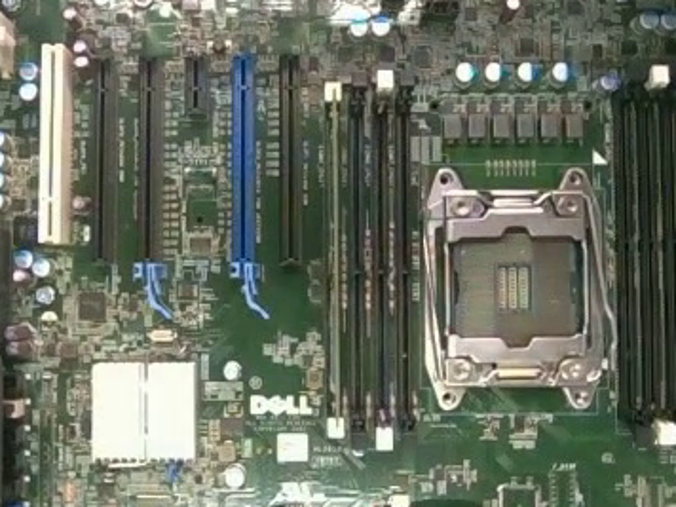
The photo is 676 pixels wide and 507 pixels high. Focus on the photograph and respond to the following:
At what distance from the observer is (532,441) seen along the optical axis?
324mm

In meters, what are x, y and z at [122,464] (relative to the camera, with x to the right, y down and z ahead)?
(-0.092, 0.090, 0.311)

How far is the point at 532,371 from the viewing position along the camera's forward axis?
32.1cm

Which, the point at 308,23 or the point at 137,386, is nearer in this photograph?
the point at 137,386

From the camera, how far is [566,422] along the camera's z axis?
1.067ft

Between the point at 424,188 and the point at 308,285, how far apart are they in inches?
2.58

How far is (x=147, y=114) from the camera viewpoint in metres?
0.32

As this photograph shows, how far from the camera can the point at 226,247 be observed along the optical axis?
1.066 feet

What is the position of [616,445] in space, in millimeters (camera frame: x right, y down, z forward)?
(118, 82, 325)

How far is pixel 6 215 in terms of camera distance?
1.053ft

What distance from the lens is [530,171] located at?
1.087ft

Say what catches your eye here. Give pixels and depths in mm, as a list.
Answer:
- motherboard (306, 431): 321 mm
- CPU socket (509, 287): 325 mm

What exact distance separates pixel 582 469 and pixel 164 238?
206 mm

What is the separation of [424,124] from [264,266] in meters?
0.09

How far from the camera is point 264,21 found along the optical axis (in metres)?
0.33

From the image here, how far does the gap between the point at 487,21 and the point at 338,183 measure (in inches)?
3.82
